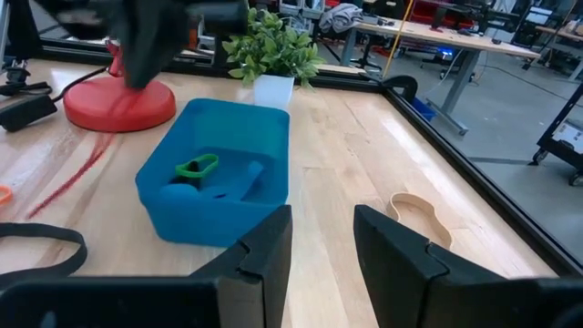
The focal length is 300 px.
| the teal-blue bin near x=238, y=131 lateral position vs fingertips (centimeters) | left 8.6 |
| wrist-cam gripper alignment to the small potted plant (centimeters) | left 4.0; up 6.0 |
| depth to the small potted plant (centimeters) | 44.7 |
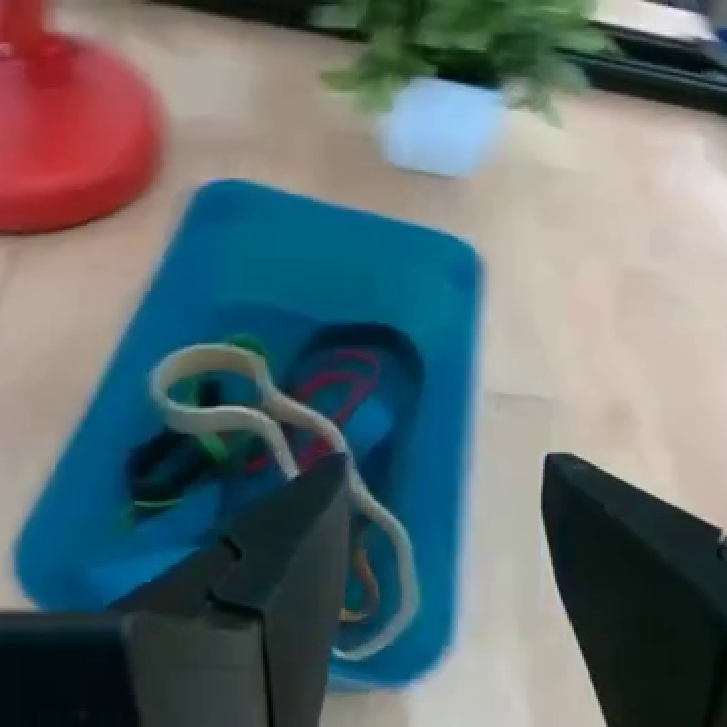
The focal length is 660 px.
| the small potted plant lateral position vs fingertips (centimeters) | right 3.1 |
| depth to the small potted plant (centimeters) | 34.1 |
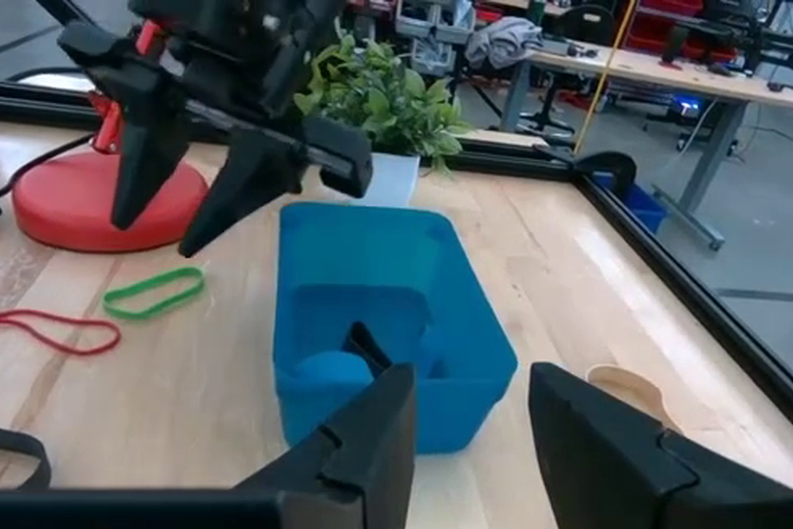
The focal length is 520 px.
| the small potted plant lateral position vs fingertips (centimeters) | left 5.5 |
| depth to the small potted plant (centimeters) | 44.9 |
